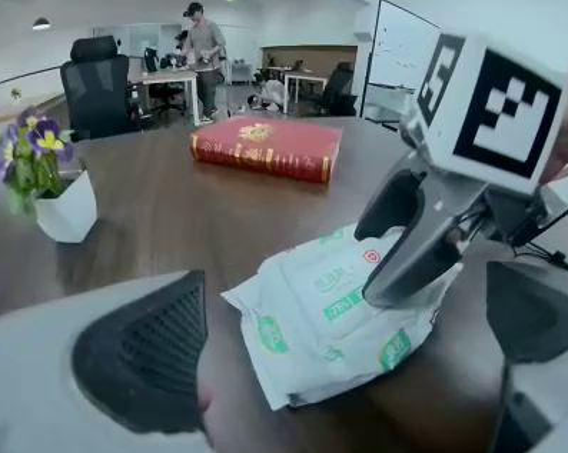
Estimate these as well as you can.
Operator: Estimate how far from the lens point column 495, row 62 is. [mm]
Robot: approximately 51 millimetres
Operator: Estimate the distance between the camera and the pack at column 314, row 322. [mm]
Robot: approximately 166 millimetres
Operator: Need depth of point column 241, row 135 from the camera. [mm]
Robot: approximately 418 millimetres
